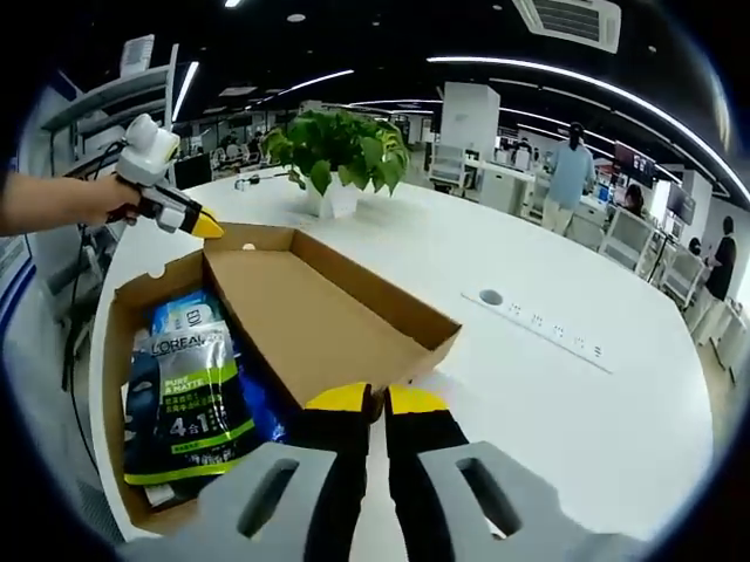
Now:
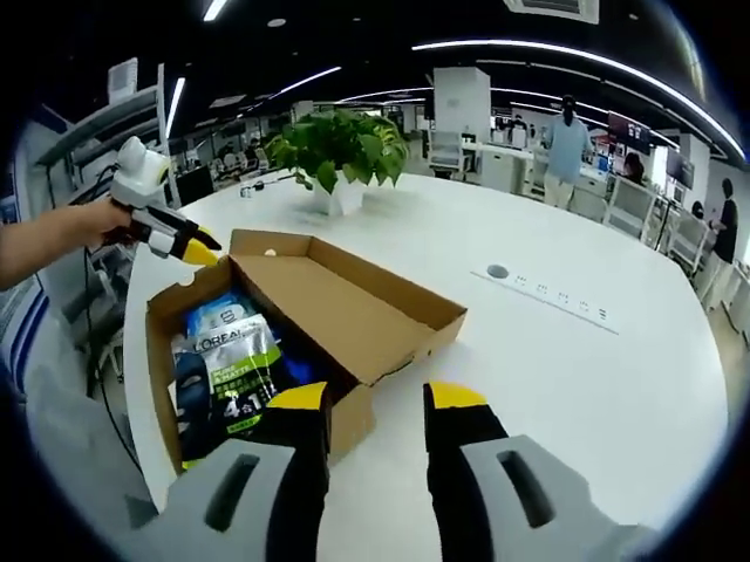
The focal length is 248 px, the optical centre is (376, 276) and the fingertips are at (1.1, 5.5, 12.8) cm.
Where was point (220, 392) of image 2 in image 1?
[169, 404]
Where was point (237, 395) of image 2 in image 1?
[185, 411]
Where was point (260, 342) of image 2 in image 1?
[218, 354]
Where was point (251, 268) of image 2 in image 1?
[220, 268]
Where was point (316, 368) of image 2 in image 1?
[272, 393]
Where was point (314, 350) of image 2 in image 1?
[268, 374]
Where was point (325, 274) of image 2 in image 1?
[306, 272]
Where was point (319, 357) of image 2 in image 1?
[273, 382]
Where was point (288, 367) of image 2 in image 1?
[243, 387]
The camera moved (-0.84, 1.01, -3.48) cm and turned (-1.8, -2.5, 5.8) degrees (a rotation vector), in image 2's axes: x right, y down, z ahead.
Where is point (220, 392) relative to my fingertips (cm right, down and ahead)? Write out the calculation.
Match in image 1: (169, 404)
Lens distortion: too large to triangulate
Depth by eye ≈ 16.4 cm
Right of the camera ≈ -13.3 cm
Down from the camera ≈ 9.9 cm
From the fingertips = (right, down, depth) − fingertips = (-13.3, 9.9, 16.4) − (1.1, 5.5, 12.8) = (-14.4, 4.4, 3.6) cm
Would the fingertips close on that exact spot? no
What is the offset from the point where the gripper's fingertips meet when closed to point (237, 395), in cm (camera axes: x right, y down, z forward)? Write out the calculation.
Match in image 1: (185, 411)
Lens distortion: too large to triangulate
Depth by eye ≈ 16.5 cm
Right of the camera ≈ -11.6 cm
Down from the camera ≈ 9.9 cm
From the fingertips = (right, down, depth) − fingertips = (-11.6, 9.9, 16.5) − (1.1, 5.5, 12.8) = (-12.7, 4.4, 3.7) cm
Would the fingertips close on that exact spot? no
